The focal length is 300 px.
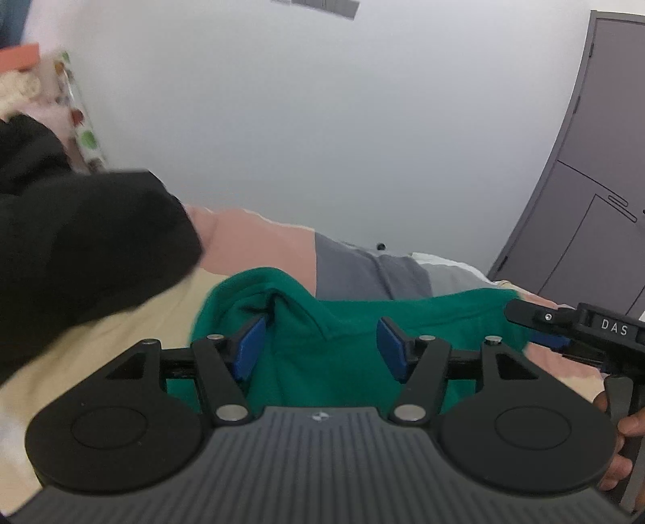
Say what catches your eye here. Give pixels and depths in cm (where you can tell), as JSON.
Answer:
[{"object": "bed", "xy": [101, 343], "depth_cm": 18.0}, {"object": "green garment", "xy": [323, 347]}, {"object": "black garment", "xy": [81, 250], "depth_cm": 17.1}]

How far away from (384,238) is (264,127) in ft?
2.487

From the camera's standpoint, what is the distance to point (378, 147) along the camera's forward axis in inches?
46.74

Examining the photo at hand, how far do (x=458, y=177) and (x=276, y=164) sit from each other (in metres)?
0.840

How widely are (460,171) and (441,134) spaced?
0.702ft

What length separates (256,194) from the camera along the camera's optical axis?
123.5 centimetres

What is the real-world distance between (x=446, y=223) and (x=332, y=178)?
2.096 feet

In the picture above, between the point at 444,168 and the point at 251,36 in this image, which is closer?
the point at 251,36

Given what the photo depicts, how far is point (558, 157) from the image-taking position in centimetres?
123.6

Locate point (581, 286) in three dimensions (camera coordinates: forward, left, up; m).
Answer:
(1.026, -1.202, -0.139)

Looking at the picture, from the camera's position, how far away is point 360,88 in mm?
1036

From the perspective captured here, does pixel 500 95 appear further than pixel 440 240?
No

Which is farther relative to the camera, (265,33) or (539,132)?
(539,132)

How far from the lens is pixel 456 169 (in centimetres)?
127.8

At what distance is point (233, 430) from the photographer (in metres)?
0.056

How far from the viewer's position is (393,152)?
3.952 ft

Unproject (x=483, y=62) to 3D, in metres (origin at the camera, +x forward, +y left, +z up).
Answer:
(0.993, -0.706, 0.864)

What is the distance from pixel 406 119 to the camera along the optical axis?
3.700 feet
